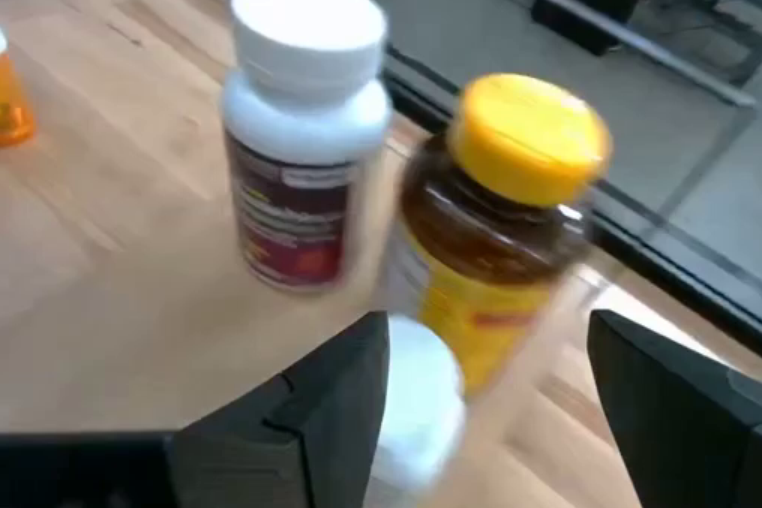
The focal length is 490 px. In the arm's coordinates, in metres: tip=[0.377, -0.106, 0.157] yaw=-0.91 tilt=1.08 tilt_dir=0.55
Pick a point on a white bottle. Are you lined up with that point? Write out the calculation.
White bottle: at (305, 134)
Going straight down, the gripper lands at: (456, 405)
Offset right in the picture ≈ -0.059 m
Offset up in the picture ≈ 0.084 m
Picture right, in the arm's axes = (cos(yaw), sin(yaw)) = (cos(-0.91), sin(-0.91)) = (0.614, -0.790)
Picture up, in the arm's axes = (-sin(yaw), cos(yaw)) = (0.790, 0.614)
Move = offset right × picture right + offset up × picture up = -0.059 × (0.614, -0.790) + 0.084 × (0.790, 0.614) = (0.030, 0.098) m
Target = tip + move = (0.377, -0.106) + (0.030, 0.098) = (0.407, -0.008) m
Length of the move = √(0.030² + 0.098²) = 0.102 m
Lined up (within 0.02 m)? 0.102 ≥ 0.02, so no
